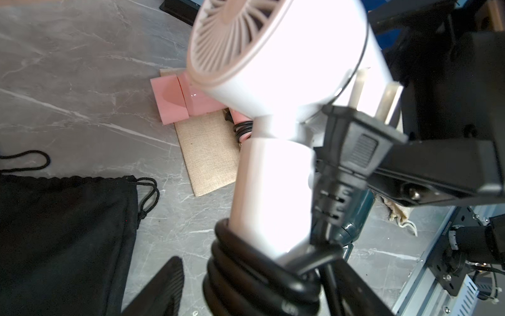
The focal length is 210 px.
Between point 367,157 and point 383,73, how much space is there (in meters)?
0.036

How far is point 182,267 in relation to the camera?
0.087 m

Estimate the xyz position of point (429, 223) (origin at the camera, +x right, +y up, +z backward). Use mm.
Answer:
(367, -125, -437)

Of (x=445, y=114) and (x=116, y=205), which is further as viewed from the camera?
(x=116, y=205)

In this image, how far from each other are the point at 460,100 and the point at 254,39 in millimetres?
107

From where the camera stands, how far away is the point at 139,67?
0.355m

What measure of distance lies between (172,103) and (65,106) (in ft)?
0.487

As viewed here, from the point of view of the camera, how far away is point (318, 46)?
0.065 metres

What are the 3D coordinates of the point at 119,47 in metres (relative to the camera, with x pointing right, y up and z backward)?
(-0.224, 0.176, -0.356)

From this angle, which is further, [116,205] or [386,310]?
[116,205]

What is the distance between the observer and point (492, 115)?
0.270ft

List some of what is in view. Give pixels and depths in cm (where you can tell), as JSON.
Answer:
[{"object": "black cord", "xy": [256, 282]}, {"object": "pale pink hair dryer", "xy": [173, 98], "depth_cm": 31.0}, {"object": "plug", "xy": [354, 144], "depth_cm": 7.3}, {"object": "black drawstring bag", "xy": [42, 239], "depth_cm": 22.3}]

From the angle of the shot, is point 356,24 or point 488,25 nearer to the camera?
point 356,24

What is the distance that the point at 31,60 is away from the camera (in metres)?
0.310

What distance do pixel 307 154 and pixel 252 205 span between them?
2.7 cm

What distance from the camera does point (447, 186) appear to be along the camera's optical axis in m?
0.084

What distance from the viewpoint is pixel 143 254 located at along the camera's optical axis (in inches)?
11.01

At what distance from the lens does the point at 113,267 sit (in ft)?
0.816
